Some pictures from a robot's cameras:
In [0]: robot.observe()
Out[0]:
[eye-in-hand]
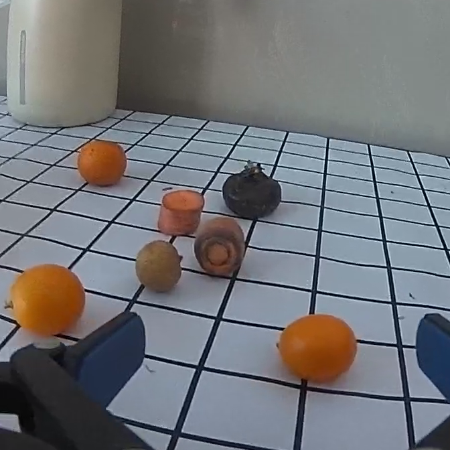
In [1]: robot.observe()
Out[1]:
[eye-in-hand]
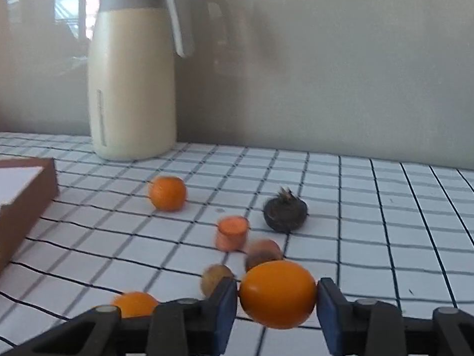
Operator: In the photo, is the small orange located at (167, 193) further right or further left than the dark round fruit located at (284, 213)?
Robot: left
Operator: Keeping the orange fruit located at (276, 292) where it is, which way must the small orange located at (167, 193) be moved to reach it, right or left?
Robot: right
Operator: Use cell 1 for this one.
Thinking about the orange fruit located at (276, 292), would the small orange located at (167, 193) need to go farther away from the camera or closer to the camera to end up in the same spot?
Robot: closer
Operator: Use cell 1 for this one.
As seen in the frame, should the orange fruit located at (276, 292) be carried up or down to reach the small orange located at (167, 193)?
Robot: up
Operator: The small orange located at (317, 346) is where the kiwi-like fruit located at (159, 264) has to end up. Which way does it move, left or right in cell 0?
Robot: right
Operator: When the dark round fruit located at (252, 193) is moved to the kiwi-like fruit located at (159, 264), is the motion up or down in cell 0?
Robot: down
